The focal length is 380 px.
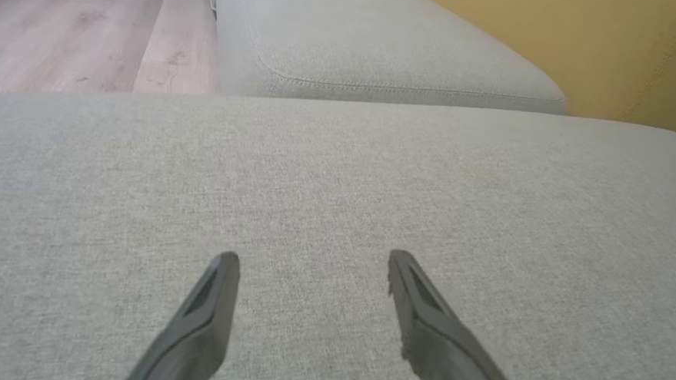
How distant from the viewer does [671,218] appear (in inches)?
11.21

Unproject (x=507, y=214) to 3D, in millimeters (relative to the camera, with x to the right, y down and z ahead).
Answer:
(107, 16, 242)

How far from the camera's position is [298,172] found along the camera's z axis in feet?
0.785

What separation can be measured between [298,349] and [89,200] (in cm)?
13.6

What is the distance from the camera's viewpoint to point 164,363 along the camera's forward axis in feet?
0.214

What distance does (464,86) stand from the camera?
59.0cm

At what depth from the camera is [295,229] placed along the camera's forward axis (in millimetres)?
196

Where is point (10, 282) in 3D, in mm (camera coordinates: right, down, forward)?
(-137, 38, 141)

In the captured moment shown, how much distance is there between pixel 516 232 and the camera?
0.747 feet

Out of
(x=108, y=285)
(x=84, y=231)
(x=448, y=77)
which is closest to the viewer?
(x=108, y=285)

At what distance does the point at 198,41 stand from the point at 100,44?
1.185ft

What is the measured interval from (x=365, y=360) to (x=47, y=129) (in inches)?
10.00

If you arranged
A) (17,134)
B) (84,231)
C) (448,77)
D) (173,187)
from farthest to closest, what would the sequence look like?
(448,77), (17,134), (173,187), (84,231)

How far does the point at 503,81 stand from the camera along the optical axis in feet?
2.045

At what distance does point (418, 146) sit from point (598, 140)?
221 mm

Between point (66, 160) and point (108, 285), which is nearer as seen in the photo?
point (108, 285)

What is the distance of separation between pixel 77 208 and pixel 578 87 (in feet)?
2.596

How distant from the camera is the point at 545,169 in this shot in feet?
1.005

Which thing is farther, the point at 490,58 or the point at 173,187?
the point at 490,58

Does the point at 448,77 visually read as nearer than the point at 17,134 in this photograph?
No

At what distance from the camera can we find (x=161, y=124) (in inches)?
10.58

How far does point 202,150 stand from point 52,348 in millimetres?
148

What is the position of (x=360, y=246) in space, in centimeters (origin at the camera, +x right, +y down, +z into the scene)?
(1.1, 2.9, 19.5)
